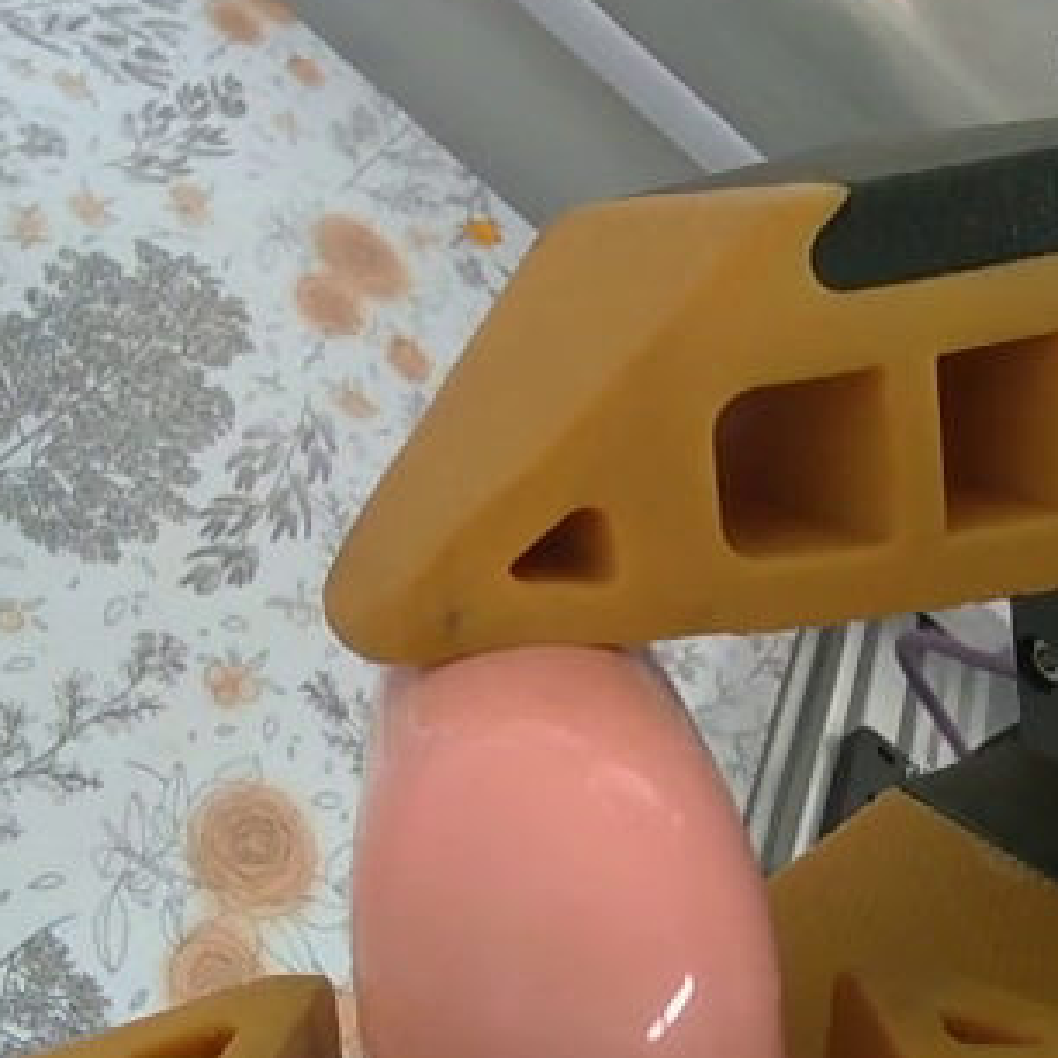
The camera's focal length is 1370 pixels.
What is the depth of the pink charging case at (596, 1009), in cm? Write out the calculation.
Real span ≈ 2.1 cm
Edge pixels: (361, 1033), (778, 991)
Span in the image = √((778 - 361)² + (1033 - 991)²) = 419 px
Distance = focal length × real span / span in the image = 1370 × 2.1 / 419 = 6.9 cm
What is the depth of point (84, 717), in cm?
37.4
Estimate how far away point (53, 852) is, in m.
0.347
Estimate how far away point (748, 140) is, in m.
0.740
